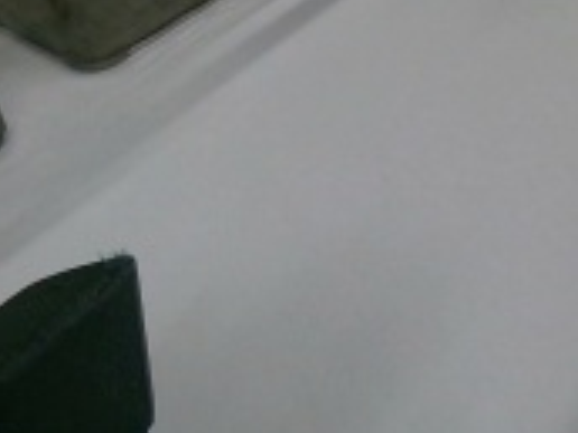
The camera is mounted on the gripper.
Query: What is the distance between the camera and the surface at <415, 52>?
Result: 23.6 cm
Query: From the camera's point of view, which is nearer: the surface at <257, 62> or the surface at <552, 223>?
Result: The surface at <552, 223>
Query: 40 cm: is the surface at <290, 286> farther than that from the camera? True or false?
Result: False
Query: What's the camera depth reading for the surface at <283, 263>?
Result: 18.0 cm
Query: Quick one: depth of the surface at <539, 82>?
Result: 22.3 cm
